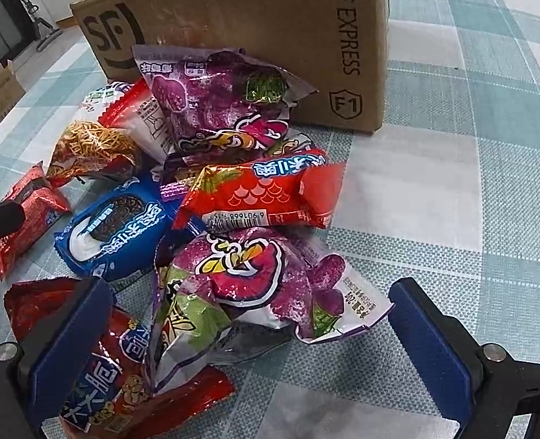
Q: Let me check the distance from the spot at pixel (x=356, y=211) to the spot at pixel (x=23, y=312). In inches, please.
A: approx 6.5 in
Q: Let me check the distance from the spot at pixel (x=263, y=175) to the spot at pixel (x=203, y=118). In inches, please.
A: approx 2.1 in
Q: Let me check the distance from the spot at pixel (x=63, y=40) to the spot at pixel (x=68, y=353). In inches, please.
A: approx 119.6 in
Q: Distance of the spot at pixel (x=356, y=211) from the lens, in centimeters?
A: Estimated at 18.0 cm.
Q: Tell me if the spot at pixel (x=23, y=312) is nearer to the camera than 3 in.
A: No.
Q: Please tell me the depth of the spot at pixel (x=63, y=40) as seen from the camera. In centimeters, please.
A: Roughly 213.3 cm from the viewpoint.
